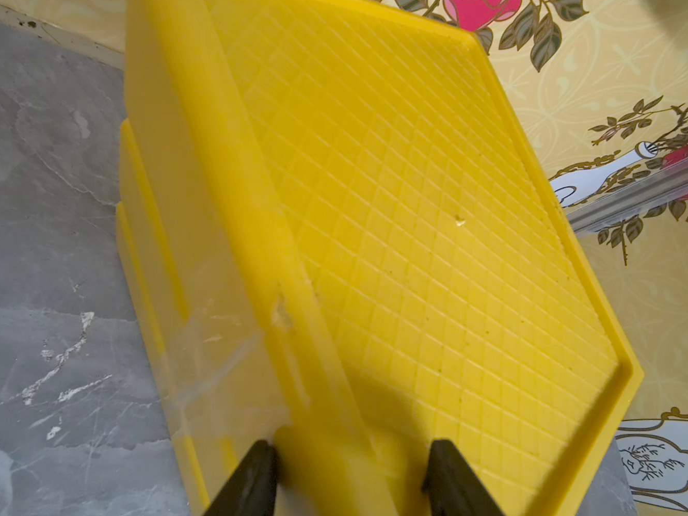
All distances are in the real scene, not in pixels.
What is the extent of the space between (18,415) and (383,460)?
24.5 centimetres

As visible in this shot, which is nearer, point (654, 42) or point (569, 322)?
point (569, 322)

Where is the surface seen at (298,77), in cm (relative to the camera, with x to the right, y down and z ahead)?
(-1.7, -6.2, 12.9)

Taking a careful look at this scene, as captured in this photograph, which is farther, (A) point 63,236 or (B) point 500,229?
(A) point 63,236

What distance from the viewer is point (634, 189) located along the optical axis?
639mm

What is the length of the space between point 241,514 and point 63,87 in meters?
0.357

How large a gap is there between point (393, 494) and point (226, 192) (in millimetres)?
84

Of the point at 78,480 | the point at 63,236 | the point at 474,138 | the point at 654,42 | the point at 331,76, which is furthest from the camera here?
the point at 654,42

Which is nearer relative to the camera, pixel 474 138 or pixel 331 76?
pixel 331 76

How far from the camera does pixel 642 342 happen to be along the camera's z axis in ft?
2.039

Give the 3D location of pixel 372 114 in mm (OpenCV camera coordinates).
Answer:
(12, -56, 145)

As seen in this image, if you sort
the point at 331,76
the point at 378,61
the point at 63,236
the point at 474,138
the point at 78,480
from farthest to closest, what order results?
the point at 63,236 → the point at 78,480 → the point at 474,138 → the point at 378,61 → the point at 331,76

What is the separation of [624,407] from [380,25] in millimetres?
214

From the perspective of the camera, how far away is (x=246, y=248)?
8.6cm

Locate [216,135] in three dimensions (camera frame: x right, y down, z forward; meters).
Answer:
(-0.034, -0.031, 0.093)

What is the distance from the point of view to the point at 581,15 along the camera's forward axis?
352 mm

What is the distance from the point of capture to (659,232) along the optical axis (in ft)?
2.045

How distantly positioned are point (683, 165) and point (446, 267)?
713 millimetres

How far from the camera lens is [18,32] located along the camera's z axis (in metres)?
0.287

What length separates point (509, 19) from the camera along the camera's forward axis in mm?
351

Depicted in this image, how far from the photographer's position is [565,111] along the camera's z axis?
466mm

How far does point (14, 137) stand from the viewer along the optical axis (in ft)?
0.854

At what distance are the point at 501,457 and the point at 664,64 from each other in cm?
51.8
